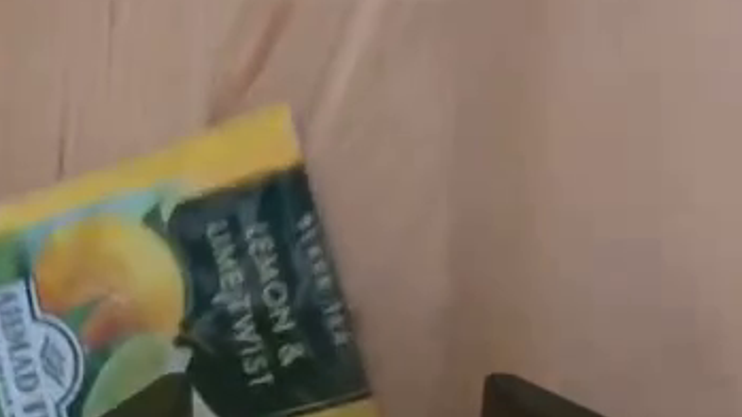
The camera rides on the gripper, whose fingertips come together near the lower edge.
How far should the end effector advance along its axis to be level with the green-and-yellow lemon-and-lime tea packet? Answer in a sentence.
For the fingertips to be even with the green-and-yellow lemon-and-lime tea packet, the arm must advance 2.5 centimeters.

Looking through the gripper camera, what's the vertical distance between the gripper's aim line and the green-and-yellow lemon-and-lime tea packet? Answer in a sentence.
Looking through the wrist camera, the vertical separation between the gripper's forward line and the green-and-yellow lemon-and-lime tea packet is 1.3 centimeters up.

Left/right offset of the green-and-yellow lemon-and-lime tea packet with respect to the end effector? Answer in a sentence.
Lining my fingers up with the green-and-yellow lemon-and-lime tea packet takes a sideways move of 3.5 centimeters to the left.

